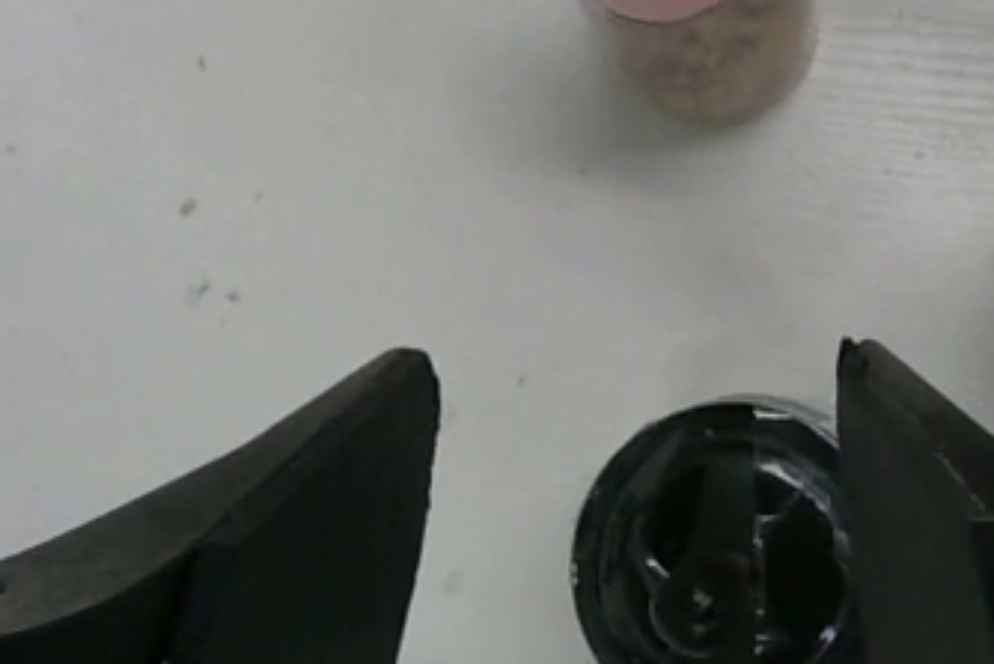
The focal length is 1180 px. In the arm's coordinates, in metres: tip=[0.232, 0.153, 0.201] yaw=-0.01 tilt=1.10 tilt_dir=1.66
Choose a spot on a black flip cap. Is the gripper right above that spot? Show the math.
Black flip cap: pixel (727, 567)
Going straight down, the gripper lands at: (723, 400)
Offset right in the picture ≈ 0.001 m
Offset up in the picture ≈ -0.030 m
Picture right, in the arm's axes = (cos(yaw), sin(yaw)) = (cos(-0.01), sin(-0.01)) = (1.000, -0.010)
Picture up, in the arm's axes = (-sin(yaw), cos(yaw)) = (0.010, 1.000)
Move = offset right * picture right + offset up * picture up = 0.001 * (1.000, -0.010) + (-0.030) * (0.010, 1.000) = (0.001, -0.030) m
Target = tip + move = (0.232, 0.153) + (0.001, -0.030) = (0.233, 0.123) m
Length of the move = sqrt(0.001^2 + (-0.030)^2) = 0.030 m
Lined up (within 0.02 m)? 0.030 >= 0.02, so no
